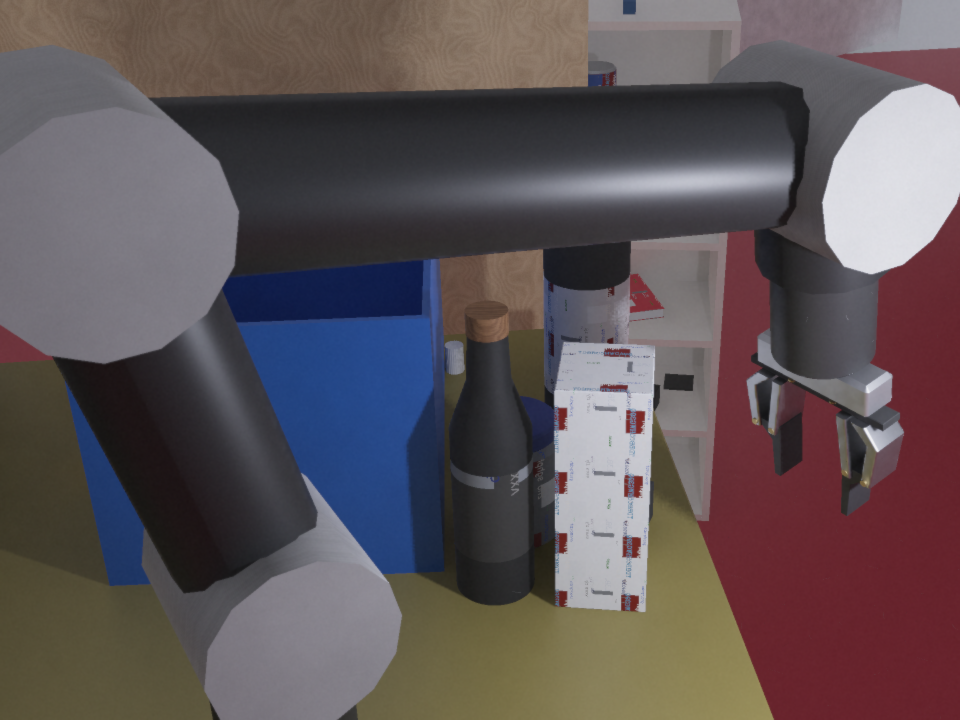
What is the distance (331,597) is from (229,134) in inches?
9.13

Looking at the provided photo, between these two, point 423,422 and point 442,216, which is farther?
point 423,422

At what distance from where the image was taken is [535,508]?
0.965m

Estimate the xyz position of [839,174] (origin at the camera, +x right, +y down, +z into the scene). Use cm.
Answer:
(18.5, -9.6, 64.2)

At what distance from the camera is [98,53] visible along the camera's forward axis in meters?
1.470

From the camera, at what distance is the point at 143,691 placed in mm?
864

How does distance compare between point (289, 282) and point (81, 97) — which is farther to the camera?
point (289, 282)

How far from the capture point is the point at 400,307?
1.276 meters

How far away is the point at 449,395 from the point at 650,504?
0.276 metres

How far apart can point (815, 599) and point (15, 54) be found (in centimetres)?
203.8

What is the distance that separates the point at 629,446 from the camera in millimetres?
853

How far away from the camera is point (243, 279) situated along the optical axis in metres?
1.257

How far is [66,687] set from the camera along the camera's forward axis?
87.0 centimetres

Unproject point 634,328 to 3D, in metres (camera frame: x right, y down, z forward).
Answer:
(0.298, -0.061, 2.404)

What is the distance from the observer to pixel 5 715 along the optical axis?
33.37 inches

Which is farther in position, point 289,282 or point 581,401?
point 289,282

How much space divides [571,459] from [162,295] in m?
0.418

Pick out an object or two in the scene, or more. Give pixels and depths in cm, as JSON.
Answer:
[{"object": "box", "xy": [603, 474], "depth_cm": 86.6}]
